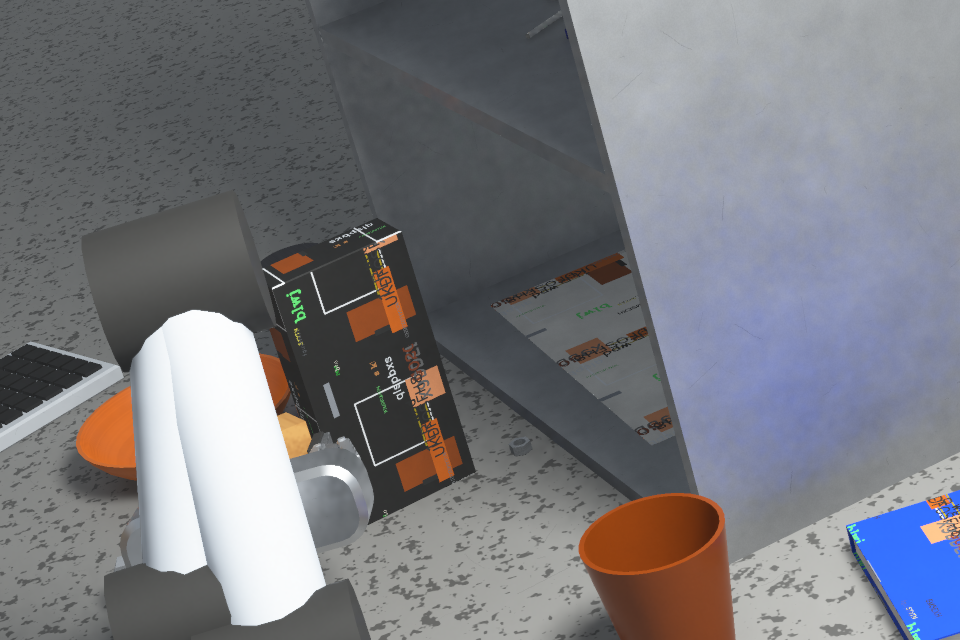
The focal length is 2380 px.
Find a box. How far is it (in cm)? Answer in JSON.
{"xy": [369, 362], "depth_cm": 149.6}
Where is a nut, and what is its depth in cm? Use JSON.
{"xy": [520, 446], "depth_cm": 155.4}
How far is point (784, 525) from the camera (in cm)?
137.4
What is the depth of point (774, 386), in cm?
134.4
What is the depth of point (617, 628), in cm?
126.7
